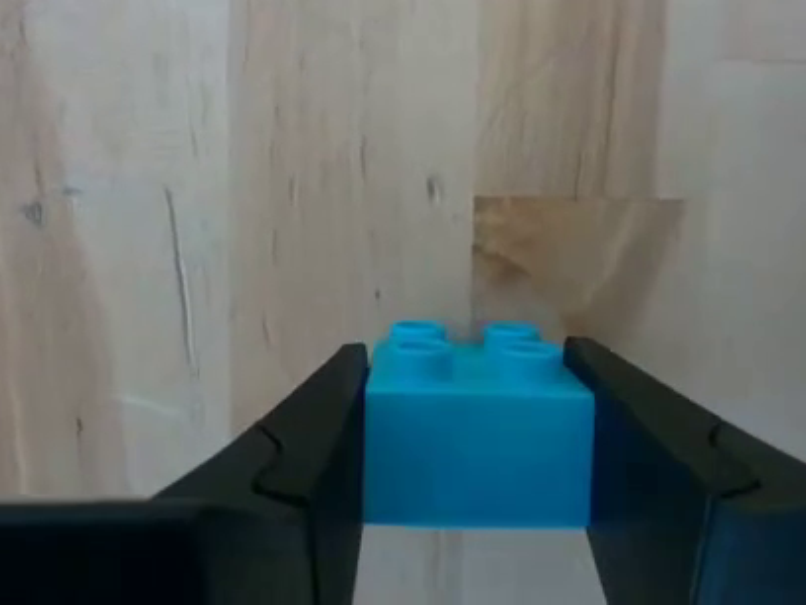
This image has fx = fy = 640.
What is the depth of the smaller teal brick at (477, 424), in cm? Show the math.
Physical size ≈ 3.1 cm
Edges: (365, 422), (592, 427)
Apparent size = √((592 − 365)² + (427 − 422)²) = 227 px
Distance from the camera = focal length × physical size / apparent size = 640 × 3.1 / 227 = 8.7 cm
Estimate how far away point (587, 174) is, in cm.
11.9
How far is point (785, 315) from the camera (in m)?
0.123
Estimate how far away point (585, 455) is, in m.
0.087
